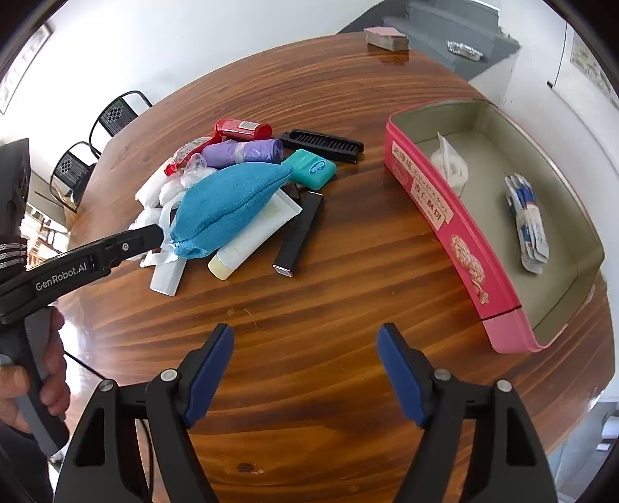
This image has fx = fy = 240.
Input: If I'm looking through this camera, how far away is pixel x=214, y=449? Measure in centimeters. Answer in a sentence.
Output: Relative to the camera, pixel x=214, y=449 sits at a depth of 16.7 centimeters.
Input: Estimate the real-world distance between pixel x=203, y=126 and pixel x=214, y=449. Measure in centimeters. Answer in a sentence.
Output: In the real scene, pixel x=203, y=126 and pixel x=214, y=449 are separated by 47.7 centimeters, point to point.
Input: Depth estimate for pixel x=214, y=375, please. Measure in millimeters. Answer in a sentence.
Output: The distance from the camera to pixel x=214, y=375 is 87 millimeters.
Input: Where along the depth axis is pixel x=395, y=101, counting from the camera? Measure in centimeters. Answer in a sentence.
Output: Along the camera's viewing axis, pixel x=395, y=101 is 27.6 centimeters out.
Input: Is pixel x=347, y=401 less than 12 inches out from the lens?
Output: yes
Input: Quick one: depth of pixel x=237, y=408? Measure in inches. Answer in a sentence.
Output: Seen from the camera, pixel x=237, y=408 lies at a depth of 7.1 inches.
